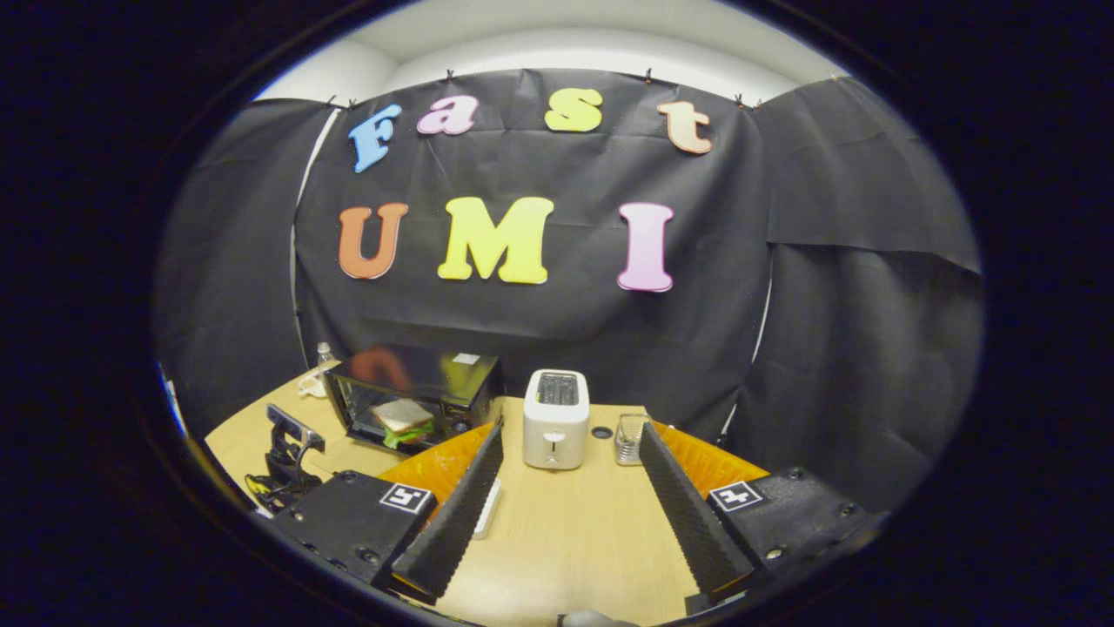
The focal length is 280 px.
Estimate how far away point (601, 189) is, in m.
0.762
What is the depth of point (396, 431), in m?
0.459
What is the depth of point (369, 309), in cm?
83.0
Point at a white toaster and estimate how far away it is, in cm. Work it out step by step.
Location: (554, 407)
Opposite edges: (523, 417), (588, 421)
Size in the image = √((588 - 523)² + (421 - 417)²) = 65 px
True size ≈ 11.6 cm
Distance from the camera = focal length × true size / size in the image = 280 × 11.6 / 65 = 50.0 cm
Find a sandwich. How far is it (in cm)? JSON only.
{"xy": [404, 419], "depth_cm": 49.9}
